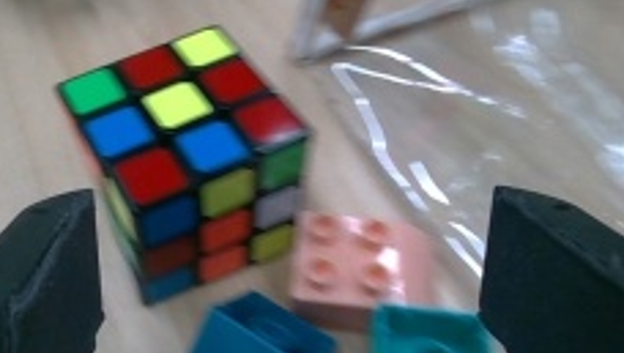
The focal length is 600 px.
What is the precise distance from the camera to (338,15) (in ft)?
0.773

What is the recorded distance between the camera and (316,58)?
0.874 feet

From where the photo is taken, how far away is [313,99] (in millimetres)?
252

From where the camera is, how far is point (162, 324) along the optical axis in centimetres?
18.5

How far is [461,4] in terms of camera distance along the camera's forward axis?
0.973 ft

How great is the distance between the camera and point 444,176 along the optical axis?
0.233 meters

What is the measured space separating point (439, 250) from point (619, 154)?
0.090 meters

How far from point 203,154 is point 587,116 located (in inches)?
6.91

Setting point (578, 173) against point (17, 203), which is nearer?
point (17, 203)

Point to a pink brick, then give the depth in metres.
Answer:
[346, 261], 0.184 metres

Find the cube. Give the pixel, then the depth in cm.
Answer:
(190, 154), 15.7 cm

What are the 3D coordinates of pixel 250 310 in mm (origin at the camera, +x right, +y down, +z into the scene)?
(-19, 40, 178)

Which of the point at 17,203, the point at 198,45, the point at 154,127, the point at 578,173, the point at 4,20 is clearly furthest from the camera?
the point at 4,20

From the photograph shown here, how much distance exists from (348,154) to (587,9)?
15.4 cm

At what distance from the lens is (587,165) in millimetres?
243

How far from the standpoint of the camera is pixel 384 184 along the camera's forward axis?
22.8 cm

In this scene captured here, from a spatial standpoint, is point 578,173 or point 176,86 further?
point 578,173

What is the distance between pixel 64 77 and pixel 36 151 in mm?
42

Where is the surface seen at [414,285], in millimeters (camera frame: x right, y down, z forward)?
(30, 33, 185)
